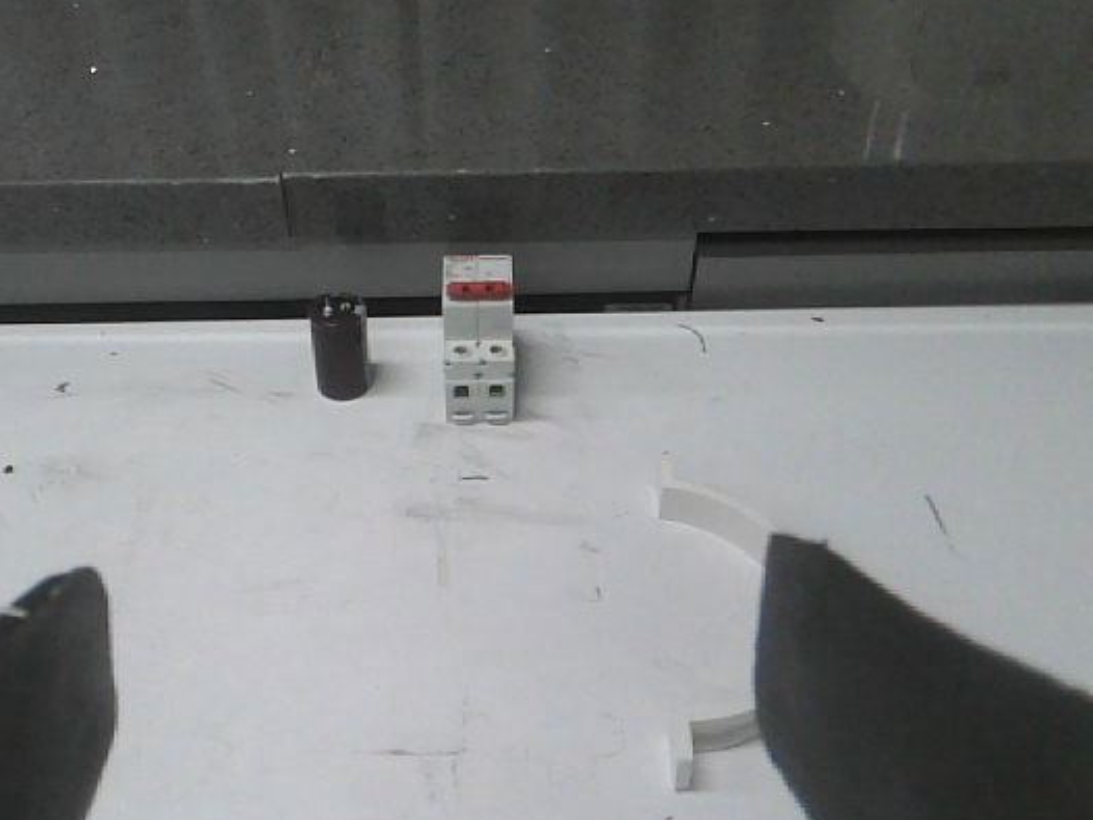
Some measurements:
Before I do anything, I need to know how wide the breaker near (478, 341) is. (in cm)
3 cm.
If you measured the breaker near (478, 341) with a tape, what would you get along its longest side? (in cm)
8 cm.
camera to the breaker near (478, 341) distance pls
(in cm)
51 cm.
